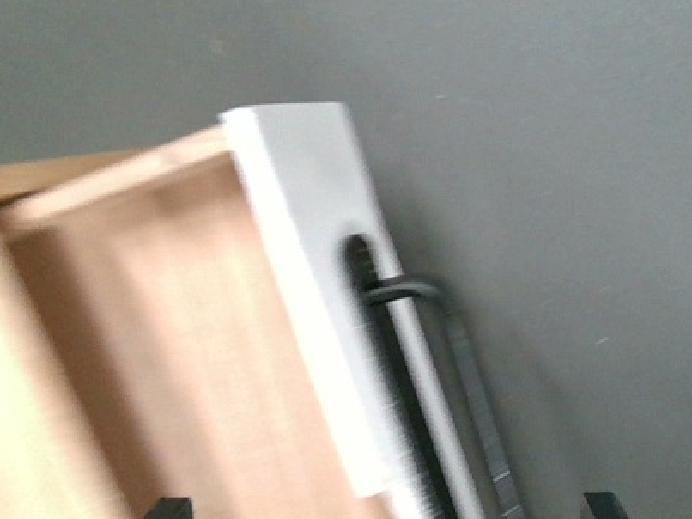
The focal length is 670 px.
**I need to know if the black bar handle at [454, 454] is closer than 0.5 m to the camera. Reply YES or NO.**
YES

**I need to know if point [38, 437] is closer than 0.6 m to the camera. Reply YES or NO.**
YES

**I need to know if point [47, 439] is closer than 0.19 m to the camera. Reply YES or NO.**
NO

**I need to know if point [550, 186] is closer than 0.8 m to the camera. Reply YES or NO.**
YES

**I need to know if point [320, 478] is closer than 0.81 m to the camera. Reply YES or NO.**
YES

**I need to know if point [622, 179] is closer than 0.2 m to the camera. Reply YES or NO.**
NO

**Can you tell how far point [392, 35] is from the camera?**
about 0.390 m

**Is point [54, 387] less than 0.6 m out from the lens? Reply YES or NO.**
YES

